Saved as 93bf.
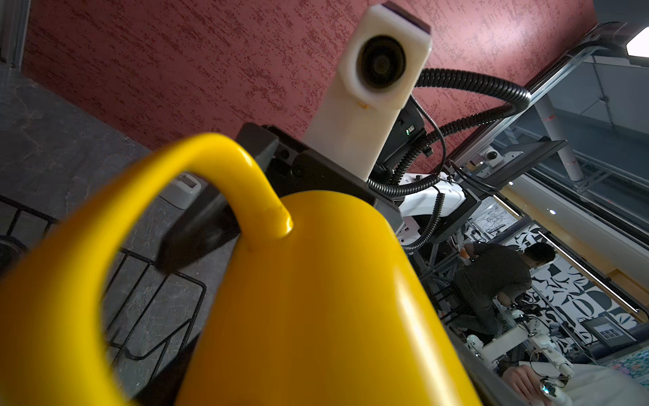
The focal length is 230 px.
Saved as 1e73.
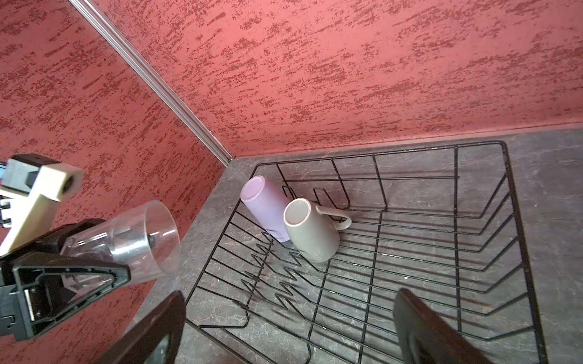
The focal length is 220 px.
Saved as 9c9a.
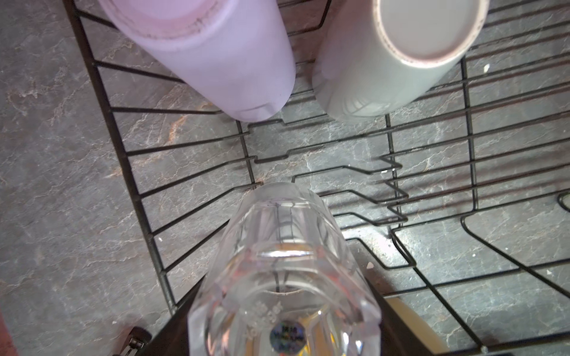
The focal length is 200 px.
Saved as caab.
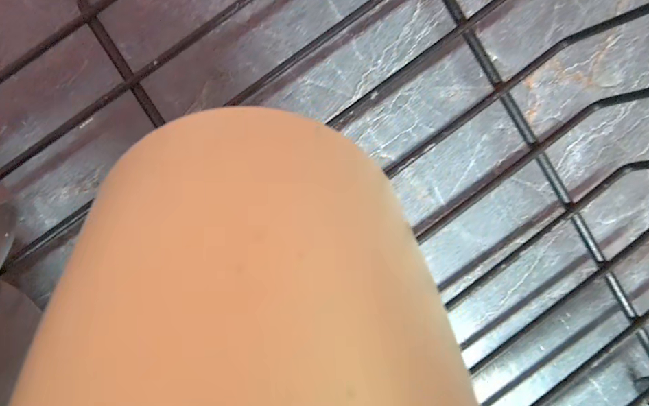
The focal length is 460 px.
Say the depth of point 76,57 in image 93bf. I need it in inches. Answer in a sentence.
Its depth is about 19.9 inches.
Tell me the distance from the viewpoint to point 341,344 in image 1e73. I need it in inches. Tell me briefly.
About 13.7 inches.
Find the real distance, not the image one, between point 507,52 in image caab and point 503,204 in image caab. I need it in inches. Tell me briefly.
Straight line: 2.3 inches.
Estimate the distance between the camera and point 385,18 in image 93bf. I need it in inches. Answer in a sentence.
It's roughly 3.6 inches from the lens.
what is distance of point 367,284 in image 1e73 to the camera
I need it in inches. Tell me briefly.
14.2 inches, roughly.
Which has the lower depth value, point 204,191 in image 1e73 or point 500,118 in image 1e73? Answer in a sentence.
Point 500,118 in image 1e73 is closer.
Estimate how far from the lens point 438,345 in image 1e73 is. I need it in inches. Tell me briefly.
Roughly 2.8 inches.
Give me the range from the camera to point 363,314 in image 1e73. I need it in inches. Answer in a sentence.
That's 14.0 inches.
